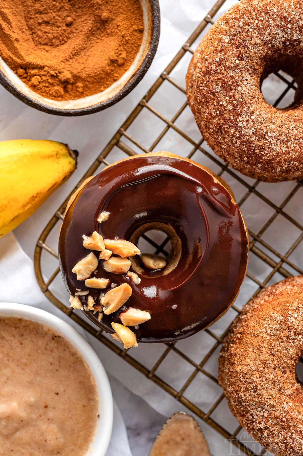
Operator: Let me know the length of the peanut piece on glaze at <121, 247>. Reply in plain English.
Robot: 1.6 cm, roughly.
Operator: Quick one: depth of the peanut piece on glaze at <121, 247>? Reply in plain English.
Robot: The peanut piece on glaze at <121, 247> sits about 27.5 cm away.
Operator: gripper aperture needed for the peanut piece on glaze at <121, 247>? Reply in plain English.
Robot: Probably around 0.8 cm.
